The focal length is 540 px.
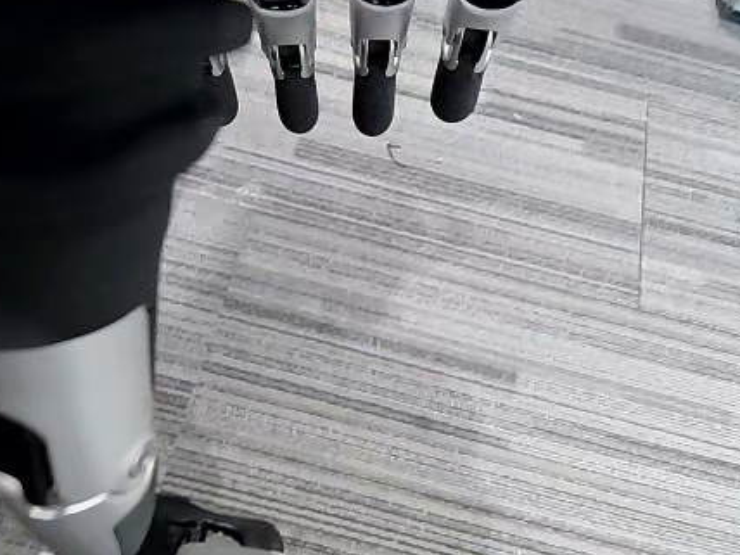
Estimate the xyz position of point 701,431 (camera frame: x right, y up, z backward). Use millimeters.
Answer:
(358, -166, -629)

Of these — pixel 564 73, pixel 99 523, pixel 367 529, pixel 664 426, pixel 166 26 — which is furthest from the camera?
pixel 564 73

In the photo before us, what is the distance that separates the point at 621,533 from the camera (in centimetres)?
58.6

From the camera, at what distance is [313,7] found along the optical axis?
14.7 centimetres

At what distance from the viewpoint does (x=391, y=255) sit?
0.630 metres

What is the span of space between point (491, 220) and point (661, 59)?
0.361m

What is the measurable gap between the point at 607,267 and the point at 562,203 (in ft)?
0.302

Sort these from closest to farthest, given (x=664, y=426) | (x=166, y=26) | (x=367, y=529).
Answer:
(x=166, y=26) < (x=367, y=529) < (x=664, y=426)

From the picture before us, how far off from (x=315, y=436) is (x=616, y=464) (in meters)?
0.318

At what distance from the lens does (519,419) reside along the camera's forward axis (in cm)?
60.0

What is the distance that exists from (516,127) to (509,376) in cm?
31.7

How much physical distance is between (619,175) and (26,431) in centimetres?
74.9

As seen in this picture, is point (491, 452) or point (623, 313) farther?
point (623, 313)

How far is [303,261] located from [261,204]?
8.4 cm

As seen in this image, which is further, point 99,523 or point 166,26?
point 99,523

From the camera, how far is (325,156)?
0.653 m

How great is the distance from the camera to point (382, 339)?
60.0cm

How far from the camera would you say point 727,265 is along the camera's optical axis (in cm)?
69.4

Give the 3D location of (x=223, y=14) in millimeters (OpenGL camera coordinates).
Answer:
(-17, 30, -60)

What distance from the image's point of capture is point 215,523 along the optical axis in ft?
1.647

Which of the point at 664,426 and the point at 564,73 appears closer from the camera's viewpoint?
the point at 664,426

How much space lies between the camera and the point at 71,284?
2.40 inches

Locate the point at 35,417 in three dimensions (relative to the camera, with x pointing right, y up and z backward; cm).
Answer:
(-4.1, -1.7, -6.6)
